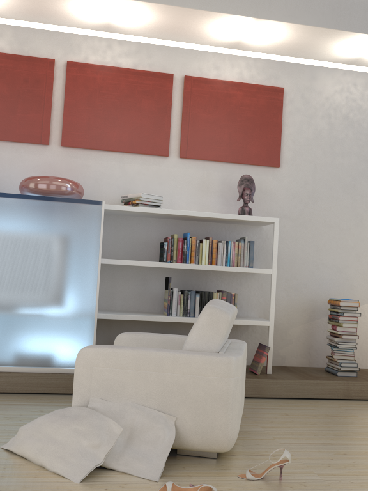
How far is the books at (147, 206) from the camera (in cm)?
511.4
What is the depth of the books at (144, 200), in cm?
511.7
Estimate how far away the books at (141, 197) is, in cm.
511.8
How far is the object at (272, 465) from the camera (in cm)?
286.7
